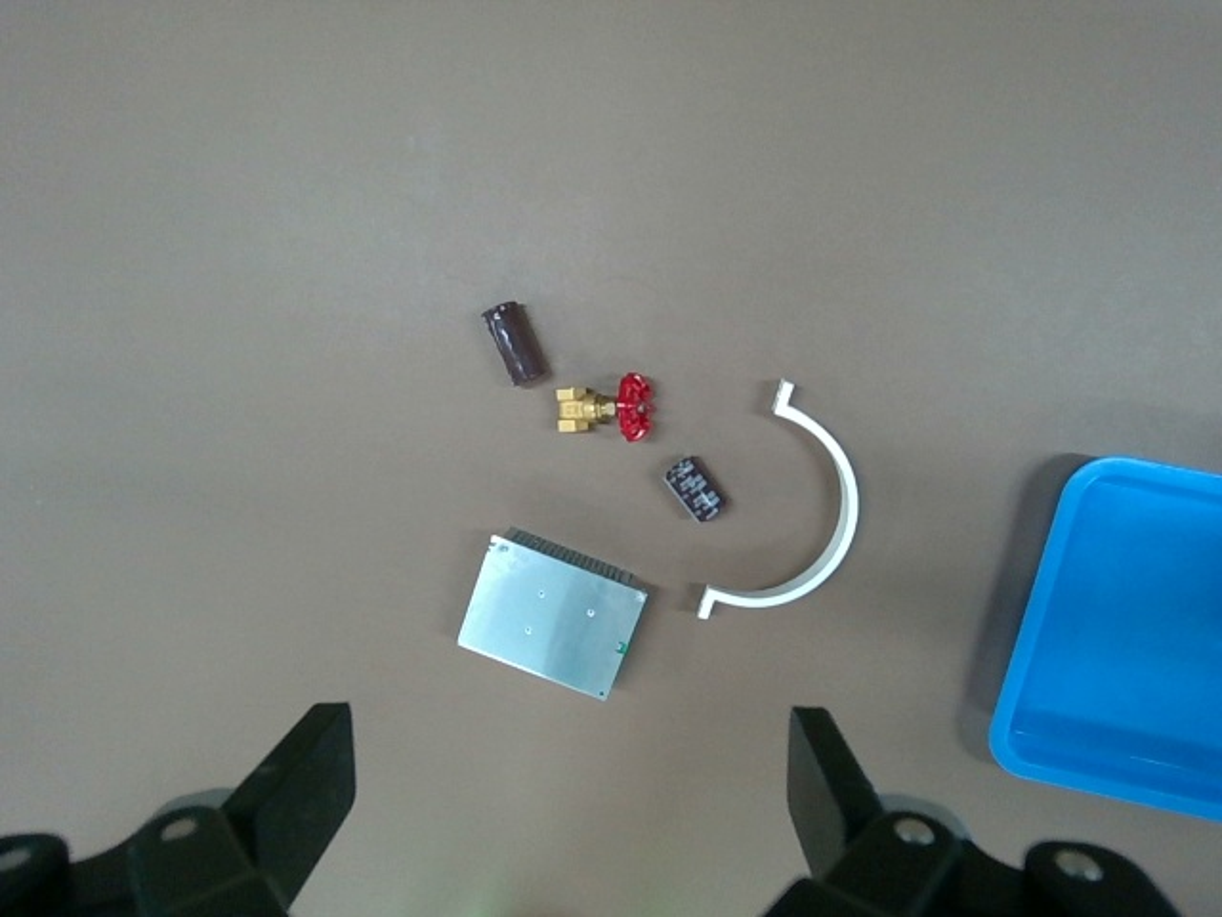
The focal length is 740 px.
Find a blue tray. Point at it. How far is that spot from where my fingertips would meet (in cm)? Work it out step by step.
Where the fingertips would meet: pixel (570, 746), depth ≈ 16.4 cm
Blue tray: pixel (1110, 705), depth ≈ 59.5 cm
Forward = object depth - fingertip depth = 59.5 - 16.4 = 43.1 cm
Right of the fingertips ≈ 41.0 cm
Down from the fingertips ≈ 13.2 cm
Distance = √(forward² + right² + down²) = √(43.1² + 41.0² + 13.2²) = 60.9 cm
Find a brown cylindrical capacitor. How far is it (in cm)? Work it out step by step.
Location: (516, 339)
Edge pixels: (500, 304), (531, 380)
Span in the image = √((531 - 500)² + (380 - 304)²) = 82 px
Real span ≈ 6.2 cm
Distance from the camera = focal length × real span / span in the image = 740 × 6.2 / 82 = 56.0 cm
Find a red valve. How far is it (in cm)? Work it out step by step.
Location: (634, 405)
Edge pixels: (631, 373), (638, 439)
Span in the image = √((638 - 631)² + (439 - 373)²) = 66 px
Real span ≈ 5.0 cm
Distance from the camera = focal length × real span / span in the image = 740 × 5.0 / 66 = 56.1 cm
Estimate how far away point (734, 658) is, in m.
0.617
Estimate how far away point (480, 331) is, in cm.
59.2
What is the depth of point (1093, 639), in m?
0.587
